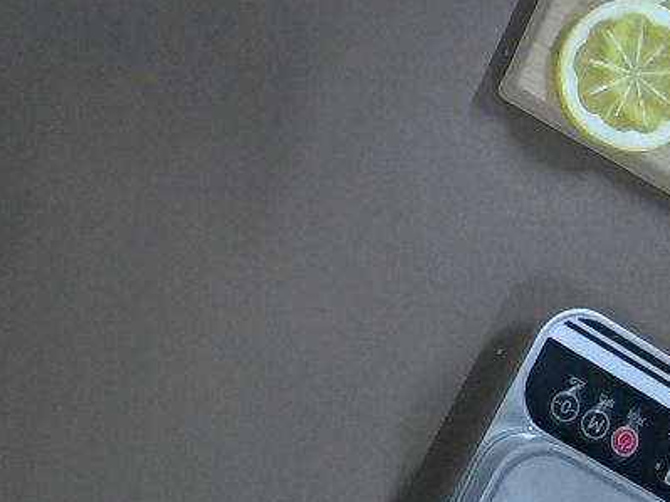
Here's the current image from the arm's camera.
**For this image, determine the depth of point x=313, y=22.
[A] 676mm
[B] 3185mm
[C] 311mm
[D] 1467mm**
C

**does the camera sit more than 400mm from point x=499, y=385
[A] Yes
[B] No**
B

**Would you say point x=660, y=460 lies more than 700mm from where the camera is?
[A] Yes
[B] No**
B

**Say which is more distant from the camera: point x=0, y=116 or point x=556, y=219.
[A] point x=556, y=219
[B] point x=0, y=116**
A

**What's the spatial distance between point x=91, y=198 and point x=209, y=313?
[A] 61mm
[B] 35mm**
A

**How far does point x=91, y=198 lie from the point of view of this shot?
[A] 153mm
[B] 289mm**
B

